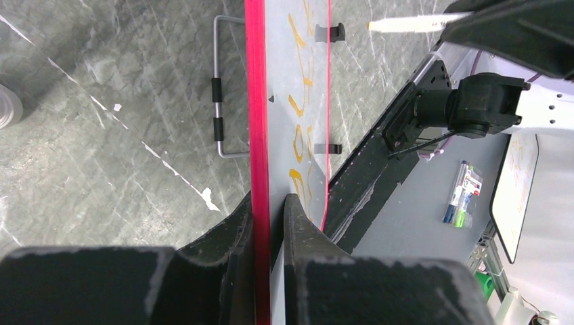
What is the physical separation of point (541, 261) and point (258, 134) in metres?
1.133

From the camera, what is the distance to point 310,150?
0.716 ft

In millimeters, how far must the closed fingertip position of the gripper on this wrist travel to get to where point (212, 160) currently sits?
198

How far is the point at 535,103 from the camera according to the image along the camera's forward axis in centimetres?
37.9

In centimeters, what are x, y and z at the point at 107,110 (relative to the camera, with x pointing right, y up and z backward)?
(-16.6, 5.0, -26.8)

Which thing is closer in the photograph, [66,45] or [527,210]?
[66,45]

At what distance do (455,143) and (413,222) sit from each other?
7.73 inches

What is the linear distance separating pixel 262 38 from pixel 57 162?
25.1cm

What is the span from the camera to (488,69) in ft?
2.125

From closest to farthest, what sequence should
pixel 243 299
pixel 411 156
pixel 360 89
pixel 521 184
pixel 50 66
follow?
pixel 243 299, pixel 50 66, pixel 360 89, pixel 411 156, pixel 521 184

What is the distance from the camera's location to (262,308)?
103 mm

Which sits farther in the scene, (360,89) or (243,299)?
(360,89)

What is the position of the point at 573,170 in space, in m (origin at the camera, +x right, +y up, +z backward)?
(0.911, -0.019, -0.917)

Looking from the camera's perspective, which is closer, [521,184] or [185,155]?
[185,155]

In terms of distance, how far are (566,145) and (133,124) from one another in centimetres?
120.8

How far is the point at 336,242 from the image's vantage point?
452mm

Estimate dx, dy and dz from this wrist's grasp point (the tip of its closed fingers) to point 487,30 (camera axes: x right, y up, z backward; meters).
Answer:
(0.128, 0.099, -0.026)

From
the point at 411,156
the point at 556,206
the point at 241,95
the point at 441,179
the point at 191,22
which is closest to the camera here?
the point at 191,22

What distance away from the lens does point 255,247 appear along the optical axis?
0.343ft

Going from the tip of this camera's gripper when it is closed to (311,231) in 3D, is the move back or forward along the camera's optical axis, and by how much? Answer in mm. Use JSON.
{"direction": "back", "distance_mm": 56}

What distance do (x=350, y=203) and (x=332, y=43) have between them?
0.238m

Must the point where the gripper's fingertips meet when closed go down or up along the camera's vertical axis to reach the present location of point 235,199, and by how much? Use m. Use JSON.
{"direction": "down", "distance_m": 0.025}

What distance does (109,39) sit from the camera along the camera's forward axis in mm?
261

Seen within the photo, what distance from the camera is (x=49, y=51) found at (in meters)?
0.240

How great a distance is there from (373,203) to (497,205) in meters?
0.404

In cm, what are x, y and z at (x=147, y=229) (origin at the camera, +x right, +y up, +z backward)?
(-14.4, -6.8, -30.3)

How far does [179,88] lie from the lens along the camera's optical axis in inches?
11.78
